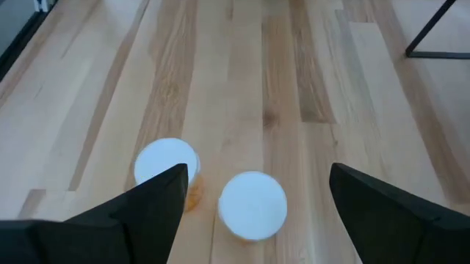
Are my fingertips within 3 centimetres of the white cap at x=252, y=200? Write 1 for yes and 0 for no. 0
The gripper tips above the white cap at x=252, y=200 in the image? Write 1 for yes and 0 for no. 1
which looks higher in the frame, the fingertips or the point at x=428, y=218 the fingertips
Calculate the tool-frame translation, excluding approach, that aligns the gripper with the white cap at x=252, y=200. left: 0.2 centimetres, down: 4.2 centimetres
